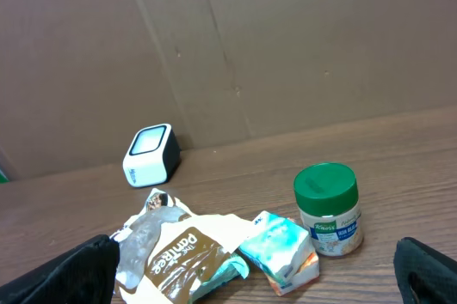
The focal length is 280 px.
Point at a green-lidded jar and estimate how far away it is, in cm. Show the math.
Location: (324, 185)
Edge pixels: (319, 163), (342, 254)
Apparent span = sqrt((342 - 319)**2 + (254 - 163)**2) = 94 px
Actual span ~ 9.9 cm
Distance from the camera = focal length * actual span / apparent span = 280 * 9.9 / 94 = 29.5 cm
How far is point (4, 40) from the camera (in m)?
0.649
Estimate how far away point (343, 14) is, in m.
0.502
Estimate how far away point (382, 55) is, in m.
0.523
